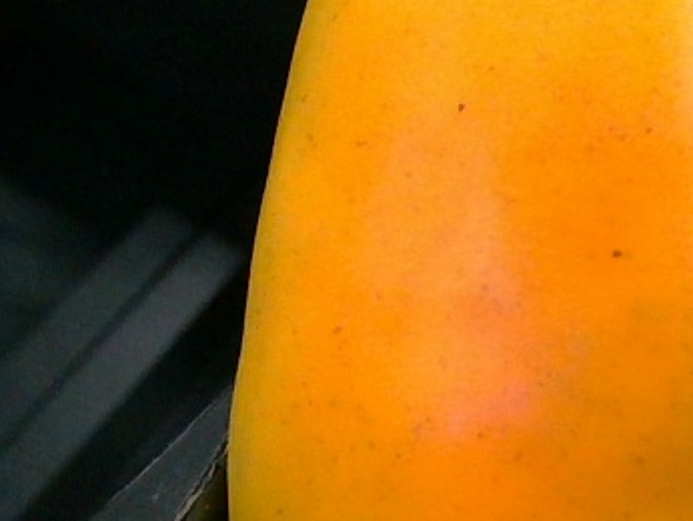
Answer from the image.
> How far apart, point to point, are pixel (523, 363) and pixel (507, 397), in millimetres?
It comes to 3 millimetres.
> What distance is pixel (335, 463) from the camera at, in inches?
Depth: 2.6 inches.
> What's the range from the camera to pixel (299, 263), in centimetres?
Somewhere near 7.1 centimetres.
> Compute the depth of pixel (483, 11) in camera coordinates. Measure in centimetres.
Somewhere near 6.3 centimetres.
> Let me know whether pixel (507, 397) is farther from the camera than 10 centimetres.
No.
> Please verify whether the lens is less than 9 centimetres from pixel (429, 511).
Yes.
